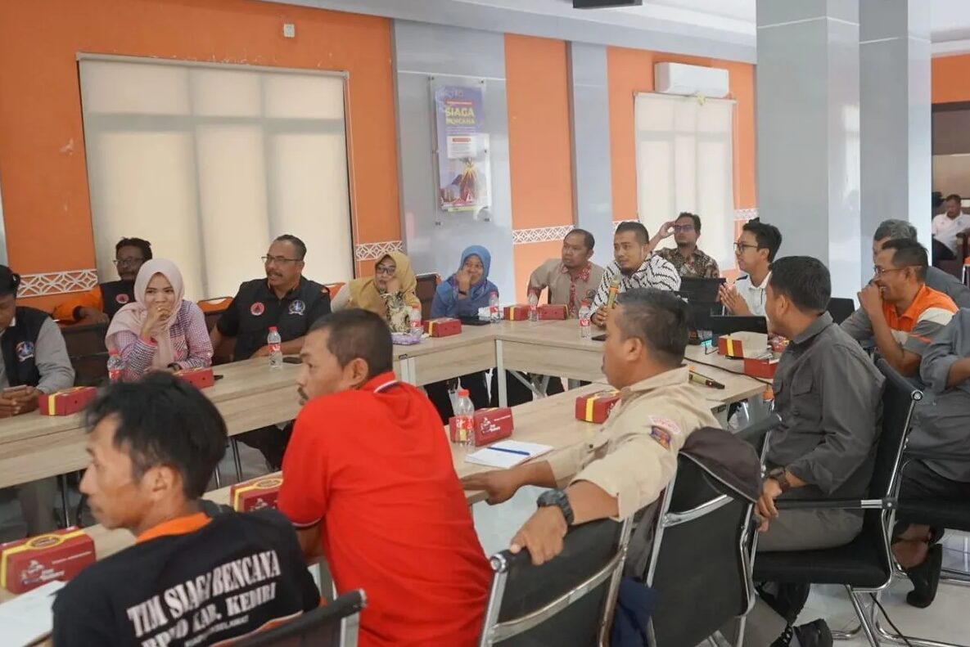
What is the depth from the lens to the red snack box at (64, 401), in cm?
334.4
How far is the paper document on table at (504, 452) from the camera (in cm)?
269.1
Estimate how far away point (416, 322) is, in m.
4.895
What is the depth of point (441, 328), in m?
4.969
